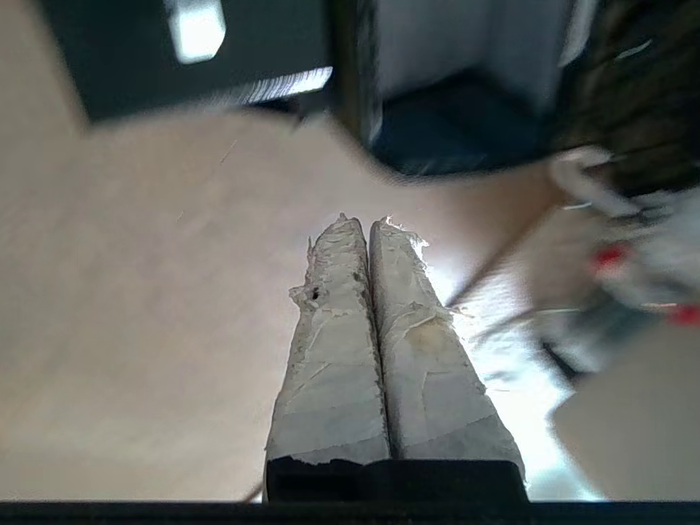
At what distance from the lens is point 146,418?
0.654 metres

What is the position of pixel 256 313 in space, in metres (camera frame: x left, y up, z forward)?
(0.125, -0.067, 0.618)

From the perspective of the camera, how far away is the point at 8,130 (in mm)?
387

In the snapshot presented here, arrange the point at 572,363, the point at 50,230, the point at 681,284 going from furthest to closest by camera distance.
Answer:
the point at 572,363 → the point at 681,284 → the point at 50,230

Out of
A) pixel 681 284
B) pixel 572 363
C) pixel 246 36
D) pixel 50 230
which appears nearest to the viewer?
pixel 246 36

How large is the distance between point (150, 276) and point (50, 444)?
0.306 metres

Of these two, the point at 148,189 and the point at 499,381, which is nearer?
the point at 148,189

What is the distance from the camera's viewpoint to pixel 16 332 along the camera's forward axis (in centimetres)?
49.5

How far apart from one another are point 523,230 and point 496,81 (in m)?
0.314

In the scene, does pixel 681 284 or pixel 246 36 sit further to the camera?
pixel 681 284

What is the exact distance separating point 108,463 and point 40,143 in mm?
500

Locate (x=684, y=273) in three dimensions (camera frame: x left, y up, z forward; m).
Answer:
(-0.419, -0.014, 0.612)

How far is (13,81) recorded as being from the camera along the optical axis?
0.370 meters

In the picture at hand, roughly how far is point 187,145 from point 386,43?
22.8 centimetres

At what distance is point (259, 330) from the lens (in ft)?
2.096

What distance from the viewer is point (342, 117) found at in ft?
1.208

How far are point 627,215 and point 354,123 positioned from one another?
0.494 meters

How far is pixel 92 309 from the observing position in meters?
0.516

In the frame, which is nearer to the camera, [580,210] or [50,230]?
[50,230]

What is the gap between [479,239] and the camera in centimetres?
72.0

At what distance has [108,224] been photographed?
1.538 feet

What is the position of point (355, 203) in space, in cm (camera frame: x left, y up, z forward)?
(-0.5, 7.2, 58.5)

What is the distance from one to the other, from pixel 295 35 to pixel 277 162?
0.679 feet
